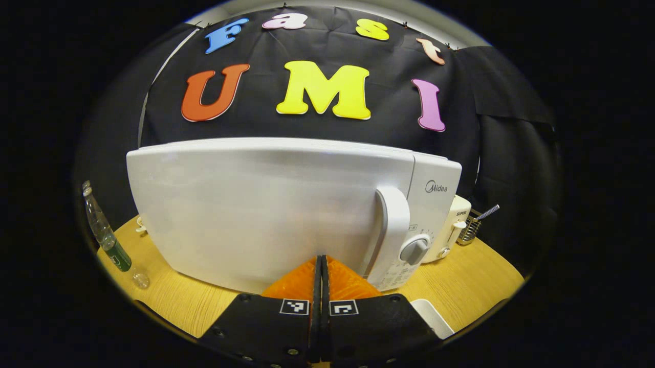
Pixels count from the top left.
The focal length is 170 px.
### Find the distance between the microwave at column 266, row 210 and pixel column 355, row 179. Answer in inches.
Approx. 2.8 inches

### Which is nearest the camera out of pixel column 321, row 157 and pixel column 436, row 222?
Pixel column 321, row 157

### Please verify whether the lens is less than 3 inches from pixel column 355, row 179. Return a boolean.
False

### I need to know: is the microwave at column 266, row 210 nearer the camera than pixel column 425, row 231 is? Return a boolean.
True

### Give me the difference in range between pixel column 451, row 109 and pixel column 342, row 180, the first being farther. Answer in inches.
Approx. 15.6 inches

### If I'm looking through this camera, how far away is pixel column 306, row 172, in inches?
Approx. 4.3 inches

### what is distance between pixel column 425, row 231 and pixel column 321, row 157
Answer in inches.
Approx. 5.4 inches

